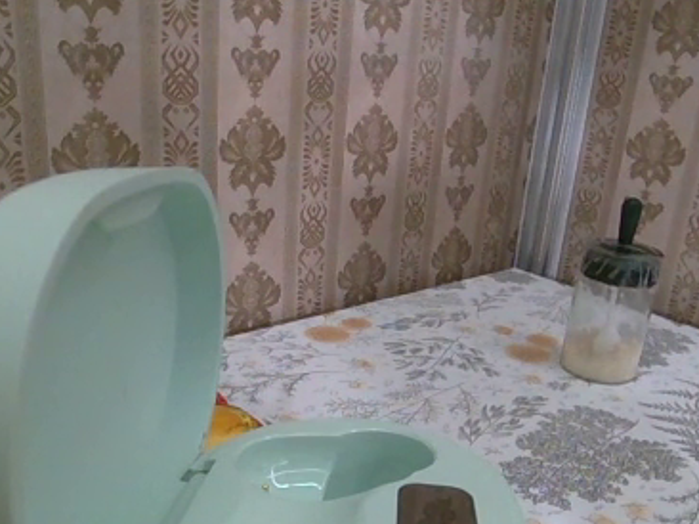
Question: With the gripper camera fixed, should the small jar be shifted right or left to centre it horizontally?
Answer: Left.

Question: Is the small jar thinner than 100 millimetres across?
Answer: Yes.

